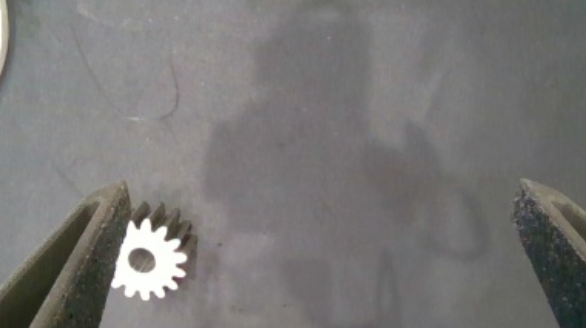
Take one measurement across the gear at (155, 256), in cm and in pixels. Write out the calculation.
Real span ≈ 5.2 cm
Edge pixels: (142, 299), (169, 212)
Span in pixels = √((169 - 142)² + (299 - 212)²) = 91 px
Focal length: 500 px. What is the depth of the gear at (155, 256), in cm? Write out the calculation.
Depth = focal length · real span / span in pixels = 500 · 5.2 / 91 = 28.6 cm
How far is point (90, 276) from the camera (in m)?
0.100
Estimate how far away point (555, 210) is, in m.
0.109
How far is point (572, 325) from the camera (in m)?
0.100
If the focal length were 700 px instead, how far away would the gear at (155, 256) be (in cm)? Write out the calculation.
Depth = focal length · real span / span in pixels = 700 · 5.2 / 91 = 40.0 cm
